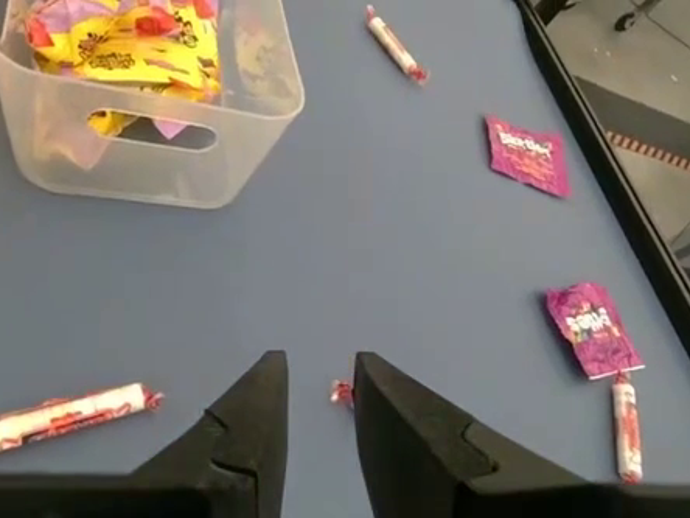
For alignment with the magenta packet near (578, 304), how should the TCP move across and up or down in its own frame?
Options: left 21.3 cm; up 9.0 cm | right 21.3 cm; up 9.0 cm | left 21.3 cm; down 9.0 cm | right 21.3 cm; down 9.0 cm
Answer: right 21.3 cm; down 9.0 cm
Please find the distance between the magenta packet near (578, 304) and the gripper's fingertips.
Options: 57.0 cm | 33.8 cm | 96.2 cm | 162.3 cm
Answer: 33.8 cm
